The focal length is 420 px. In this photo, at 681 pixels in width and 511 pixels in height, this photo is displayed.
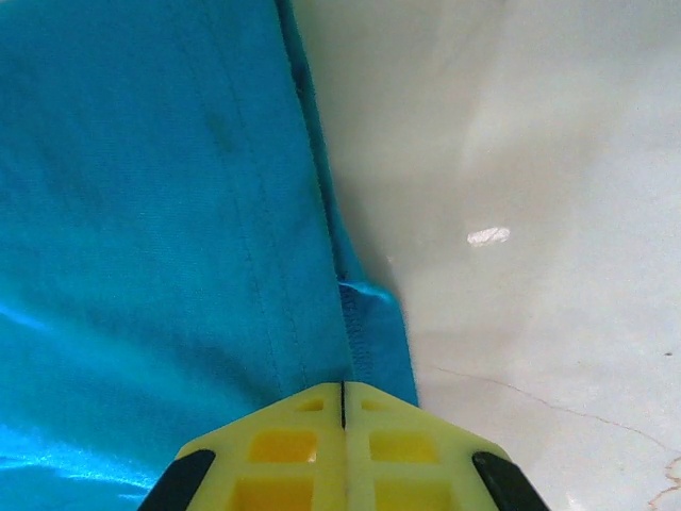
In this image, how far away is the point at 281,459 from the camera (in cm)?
7.2

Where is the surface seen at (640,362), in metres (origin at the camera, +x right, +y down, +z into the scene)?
(0.096, 0.034, 0.132)

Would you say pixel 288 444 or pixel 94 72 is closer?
pixel 288 444

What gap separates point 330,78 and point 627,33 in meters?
0.064

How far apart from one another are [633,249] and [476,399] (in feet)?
0.225

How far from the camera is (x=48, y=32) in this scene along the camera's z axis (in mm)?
90

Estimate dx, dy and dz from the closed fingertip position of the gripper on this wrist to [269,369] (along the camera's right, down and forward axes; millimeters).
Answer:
(-22, 1, 31)

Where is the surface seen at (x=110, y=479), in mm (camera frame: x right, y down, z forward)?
(-89, 88, 162)

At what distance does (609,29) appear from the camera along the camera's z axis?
0.087 m

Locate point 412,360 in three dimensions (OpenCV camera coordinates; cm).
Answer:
(2.4, 3.4, 13.6)

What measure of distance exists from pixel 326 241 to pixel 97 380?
90mm

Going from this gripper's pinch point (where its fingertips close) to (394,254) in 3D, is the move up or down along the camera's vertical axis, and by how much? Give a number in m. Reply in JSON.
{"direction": "up", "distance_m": 0.034}

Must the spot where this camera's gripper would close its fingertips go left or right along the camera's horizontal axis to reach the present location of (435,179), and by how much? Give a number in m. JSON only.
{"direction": "right", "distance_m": 0.023}

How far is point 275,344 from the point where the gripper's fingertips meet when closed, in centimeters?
3.5

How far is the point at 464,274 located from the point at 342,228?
3.8 cm

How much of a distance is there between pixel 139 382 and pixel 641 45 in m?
0.159

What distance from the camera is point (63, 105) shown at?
3.80 inches

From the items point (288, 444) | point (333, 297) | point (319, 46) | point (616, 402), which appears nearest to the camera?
point (288, 444)

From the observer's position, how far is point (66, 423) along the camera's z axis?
0.142m

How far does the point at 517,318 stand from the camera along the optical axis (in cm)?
12.6

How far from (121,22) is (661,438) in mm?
208

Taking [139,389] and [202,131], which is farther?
[139,389]

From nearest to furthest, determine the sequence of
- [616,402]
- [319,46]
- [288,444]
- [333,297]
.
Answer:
[288,444], [319,46], [333,297], [616,402]

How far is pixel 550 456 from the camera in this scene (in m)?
0.157

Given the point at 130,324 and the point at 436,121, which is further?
the point at 130,324

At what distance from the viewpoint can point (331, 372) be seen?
12.1cm

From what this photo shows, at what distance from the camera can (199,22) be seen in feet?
0.285
